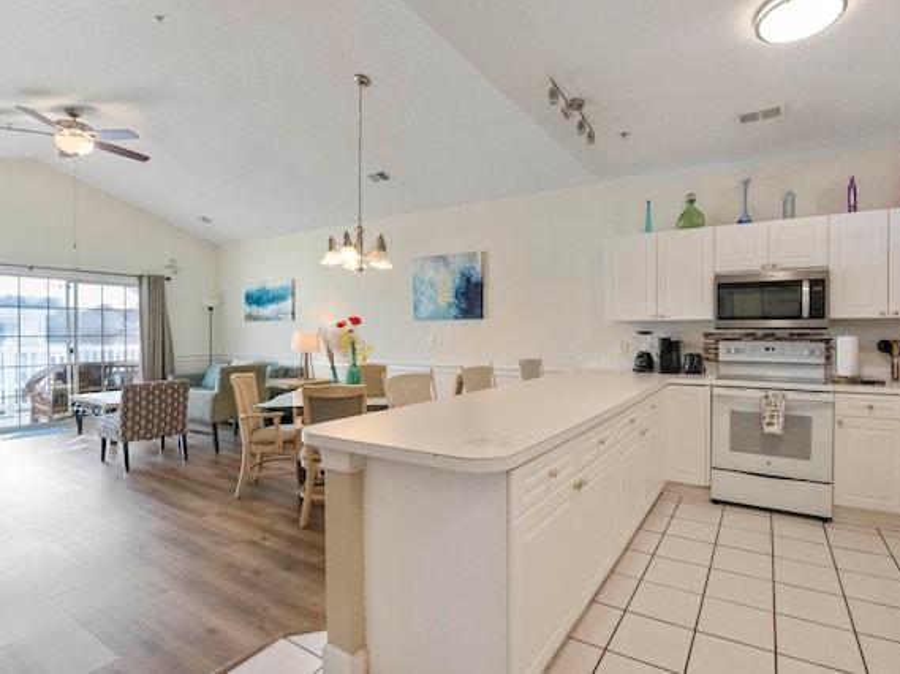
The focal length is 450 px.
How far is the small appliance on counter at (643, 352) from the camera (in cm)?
384.2
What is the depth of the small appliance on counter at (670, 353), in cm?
368.9
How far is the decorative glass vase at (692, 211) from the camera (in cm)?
363.9
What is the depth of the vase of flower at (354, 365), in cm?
402.0
